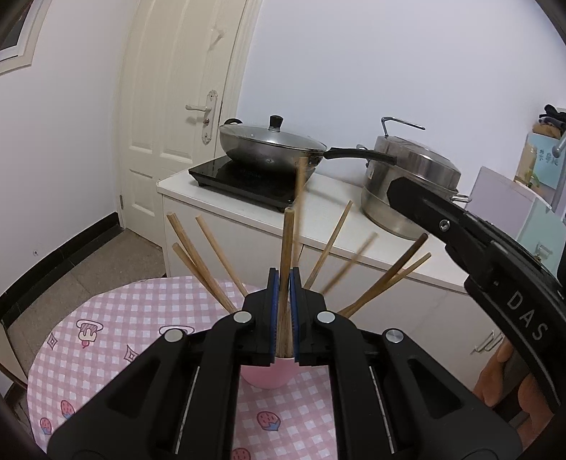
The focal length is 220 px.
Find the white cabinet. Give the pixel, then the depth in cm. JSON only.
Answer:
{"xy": [246, 244], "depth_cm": 49.4}

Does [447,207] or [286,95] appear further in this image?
[286,95]

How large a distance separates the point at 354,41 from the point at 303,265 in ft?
2.654

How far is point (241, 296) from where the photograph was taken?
1.191 ft

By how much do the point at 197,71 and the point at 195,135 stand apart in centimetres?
31.9

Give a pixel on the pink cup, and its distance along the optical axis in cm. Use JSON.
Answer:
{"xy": [264, 373], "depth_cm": 20.0}

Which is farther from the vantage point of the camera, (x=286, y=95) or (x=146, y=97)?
(x=146, y=97)

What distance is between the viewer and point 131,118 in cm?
97.5

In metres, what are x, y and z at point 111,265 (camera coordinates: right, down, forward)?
(-1.105, 0.243, 1.102)

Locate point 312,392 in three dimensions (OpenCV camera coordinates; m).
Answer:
(0.039, 0.219, 0.238)

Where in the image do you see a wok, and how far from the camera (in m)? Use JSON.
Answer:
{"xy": [267, 150], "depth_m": 0.493}

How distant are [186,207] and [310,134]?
0.551m

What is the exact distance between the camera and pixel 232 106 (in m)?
0.813

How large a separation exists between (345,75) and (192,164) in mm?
805

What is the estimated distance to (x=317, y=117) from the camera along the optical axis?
759mm

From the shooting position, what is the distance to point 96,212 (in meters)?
1.173

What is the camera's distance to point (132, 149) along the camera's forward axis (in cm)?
107.5

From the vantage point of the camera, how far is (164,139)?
3.235 feet

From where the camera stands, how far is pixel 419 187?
0.096 metres
